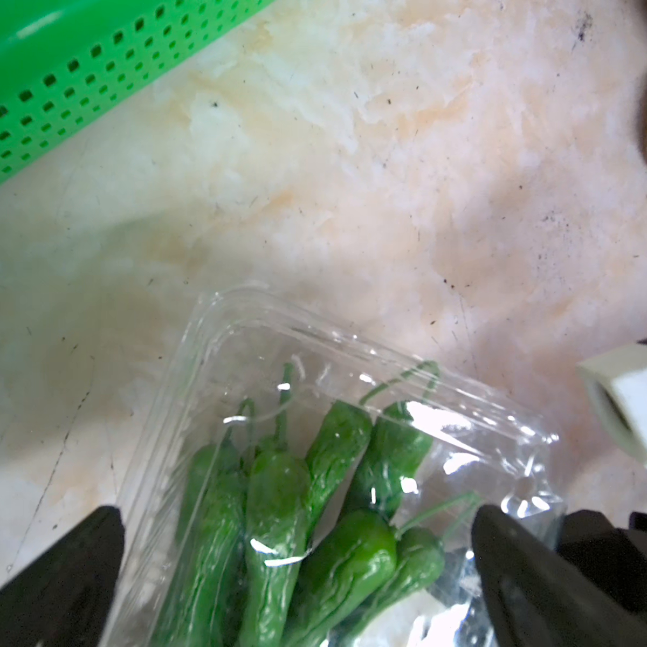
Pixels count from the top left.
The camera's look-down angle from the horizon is 69 degrees.
